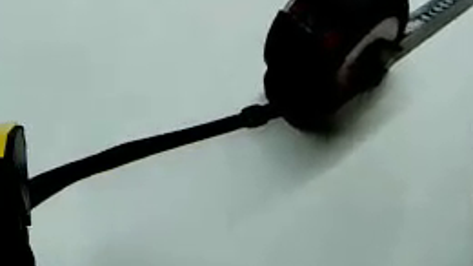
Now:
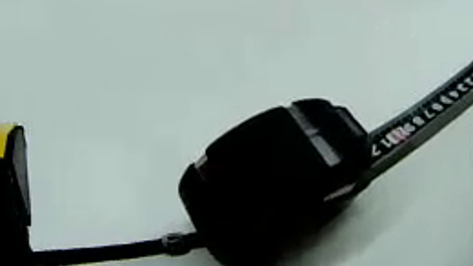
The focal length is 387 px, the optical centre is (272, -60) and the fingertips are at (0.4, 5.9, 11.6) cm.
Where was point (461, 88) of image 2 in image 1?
out of view
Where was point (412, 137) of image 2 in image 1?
[419, 30]
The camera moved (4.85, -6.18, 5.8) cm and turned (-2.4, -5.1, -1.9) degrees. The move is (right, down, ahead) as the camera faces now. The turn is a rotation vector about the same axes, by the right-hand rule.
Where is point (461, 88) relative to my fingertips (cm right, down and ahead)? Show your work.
Same point in image 1: out of view, so can't triangulate
Depth ≈ 24.8 cm
Right of the camera ≈ 14.0 cm
Down from the camera ≈ 11.0 cm
From the fingertips = (right, down, depth) − fingertips = (14.0, 11.0, 24.8) − (0.4, 5.9, 11.6) = (13.6, 5.1, 13.2) cm
If I closed now, would that point be between the fingertips? no
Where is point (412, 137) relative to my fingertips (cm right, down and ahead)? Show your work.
Same point in image 1: (419, 30)
Lens distortion: too large to triangulate
Depth ≈ 20.9 cm
Right of the camera ≈ 8.7 cm
Down from the camera ≈ 12.3 cm
From the fingertips = (right, down, depth) − fingertips = (8.7, 12.3, 20.9) − (0.4, 5.9, 11.6) = (8.3, 6.4, 9.3) cm
If I closed now, would that point be between the fingertips? no
